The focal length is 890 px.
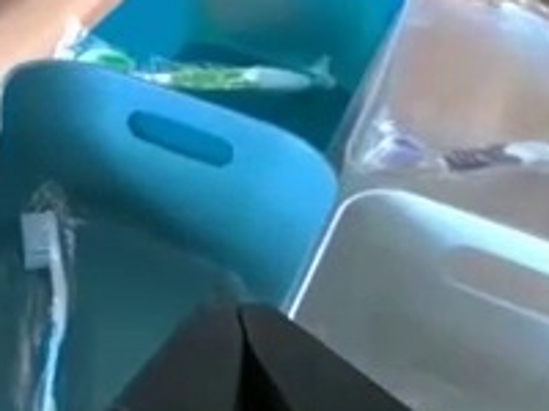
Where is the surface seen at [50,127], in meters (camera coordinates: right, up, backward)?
(-0.097, 0.034, -0.374)

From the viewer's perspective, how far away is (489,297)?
34.6 centimetres

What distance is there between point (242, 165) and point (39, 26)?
23.0 cm

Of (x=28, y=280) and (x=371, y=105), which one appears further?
(x=371, y=105)

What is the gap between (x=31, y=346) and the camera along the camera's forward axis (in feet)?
1.133

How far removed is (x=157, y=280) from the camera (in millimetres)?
384

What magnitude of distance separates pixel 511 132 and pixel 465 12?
76 mm

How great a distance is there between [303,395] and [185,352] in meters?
0.014

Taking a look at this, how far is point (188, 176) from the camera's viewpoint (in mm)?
376

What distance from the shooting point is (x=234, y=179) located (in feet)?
1.209

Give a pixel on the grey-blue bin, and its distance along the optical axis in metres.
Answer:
[12, 305], 0.357 metres

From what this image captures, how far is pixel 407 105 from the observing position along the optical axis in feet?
1.741

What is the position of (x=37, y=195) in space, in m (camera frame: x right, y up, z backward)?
(-0.106, 0.004, -0.386)

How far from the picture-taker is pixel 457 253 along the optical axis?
1.121 feet

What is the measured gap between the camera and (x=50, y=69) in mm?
362

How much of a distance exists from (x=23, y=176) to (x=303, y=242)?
0.407 feet
